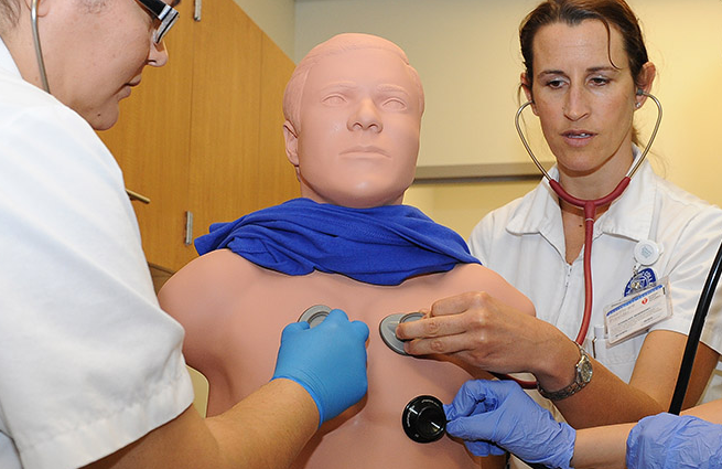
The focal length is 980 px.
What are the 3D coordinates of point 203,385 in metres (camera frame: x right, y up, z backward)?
(-0.53, -0.51, -3.40)

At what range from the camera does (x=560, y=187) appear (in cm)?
210

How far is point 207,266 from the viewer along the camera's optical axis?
135cm

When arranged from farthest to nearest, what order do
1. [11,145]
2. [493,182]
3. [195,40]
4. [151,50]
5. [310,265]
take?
[493,182], [195,40], [310,265], [151,50], [11,145]

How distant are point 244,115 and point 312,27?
1451 millimetres

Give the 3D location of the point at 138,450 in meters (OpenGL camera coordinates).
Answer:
(-0.18, -0.18, -0.83)

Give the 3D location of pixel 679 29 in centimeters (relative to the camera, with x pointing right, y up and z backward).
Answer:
(132, 85, -399)

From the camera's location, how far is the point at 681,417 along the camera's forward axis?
4.01 feet

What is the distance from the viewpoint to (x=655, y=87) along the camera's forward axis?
391 cm

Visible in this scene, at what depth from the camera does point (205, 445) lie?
34.6 inches

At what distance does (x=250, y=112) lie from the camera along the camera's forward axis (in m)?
3.14

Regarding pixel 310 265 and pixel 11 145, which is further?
pixel 310 265

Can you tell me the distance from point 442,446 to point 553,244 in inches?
32.0

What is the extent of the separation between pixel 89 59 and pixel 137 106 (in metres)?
1.36

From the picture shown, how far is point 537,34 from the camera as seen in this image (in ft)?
6.84

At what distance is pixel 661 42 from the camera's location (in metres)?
4.01

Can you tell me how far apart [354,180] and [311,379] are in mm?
380

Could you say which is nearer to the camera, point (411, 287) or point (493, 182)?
point (411, 287)

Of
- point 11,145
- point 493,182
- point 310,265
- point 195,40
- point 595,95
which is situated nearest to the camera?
point 11,145

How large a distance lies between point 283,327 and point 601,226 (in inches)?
35.6

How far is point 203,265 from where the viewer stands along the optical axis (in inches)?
53.4

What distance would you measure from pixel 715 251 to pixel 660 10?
8.08 feet
